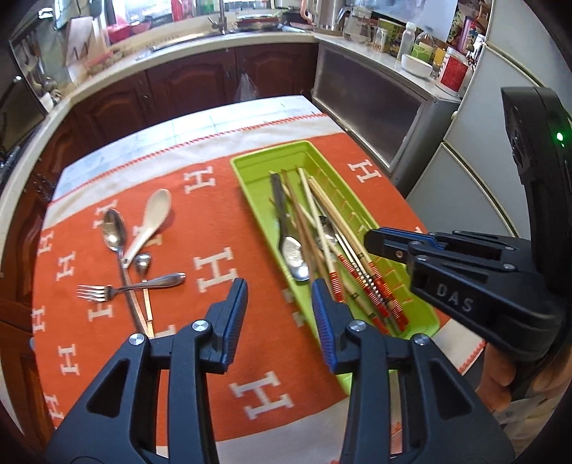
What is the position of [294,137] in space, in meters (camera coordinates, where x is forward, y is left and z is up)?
(0.383, -0.026, 0.159)

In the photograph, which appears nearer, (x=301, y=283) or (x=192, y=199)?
(x=301, y=283)

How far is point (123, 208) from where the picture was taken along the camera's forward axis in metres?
0.283

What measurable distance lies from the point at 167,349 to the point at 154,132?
0.482 meters

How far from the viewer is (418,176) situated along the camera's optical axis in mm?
660

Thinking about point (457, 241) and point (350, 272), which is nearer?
point (457, 241)

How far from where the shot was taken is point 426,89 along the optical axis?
1.374 feet

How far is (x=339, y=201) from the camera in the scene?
281mm

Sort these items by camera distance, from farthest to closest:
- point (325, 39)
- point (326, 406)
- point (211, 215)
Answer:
point (325, 39)
point (211, 215)
point (326, 406)

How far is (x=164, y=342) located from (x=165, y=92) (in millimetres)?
949

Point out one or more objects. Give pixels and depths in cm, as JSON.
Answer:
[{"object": "green tray", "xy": [250, 167], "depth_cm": 29.6}, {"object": "fork", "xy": [107, 292], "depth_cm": 20.8}, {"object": "long metal spoon", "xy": [114, 232], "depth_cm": 24.2}, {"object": "white ceramic spoon", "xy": [152, 220], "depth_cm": 26.0}, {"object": "orange cloth", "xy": [200, 228], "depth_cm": 27.1}, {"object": "small metal spoon", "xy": [142, 264], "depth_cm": 23.3}]

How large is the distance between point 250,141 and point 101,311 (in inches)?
14.13

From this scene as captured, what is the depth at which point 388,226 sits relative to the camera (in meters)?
0.286

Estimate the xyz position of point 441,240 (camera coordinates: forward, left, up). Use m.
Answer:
(0.128, -0.117, -0.012)

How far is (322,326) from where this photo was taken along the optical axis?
8.8 centimetres

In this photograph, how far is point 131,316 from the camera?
0.658 feet

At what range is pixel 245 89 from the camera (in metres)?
0.818

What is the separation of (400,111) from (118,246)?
2.558 feet
